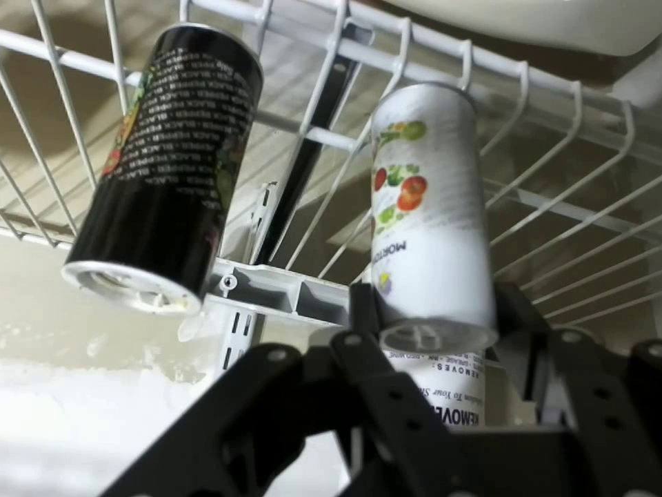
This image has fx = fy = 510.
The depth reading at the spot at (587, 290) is 60.2 centimetres.
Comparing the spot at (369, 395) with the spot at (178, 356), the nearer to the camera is the spot at (369, 395).
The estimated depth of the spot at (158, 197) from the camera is 14.9 centimetres.
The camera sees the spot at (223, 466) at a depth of 8.7 centimetres.
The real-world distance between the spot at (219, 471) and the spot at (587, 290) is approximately 61.1 centimetres.
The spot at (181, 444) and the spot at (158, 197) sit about 8.0 centimetres from each other.
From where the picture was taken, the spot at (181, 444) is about 9.1 centimetres away.
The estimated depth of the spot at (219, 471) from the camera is 8.6 centimetres.
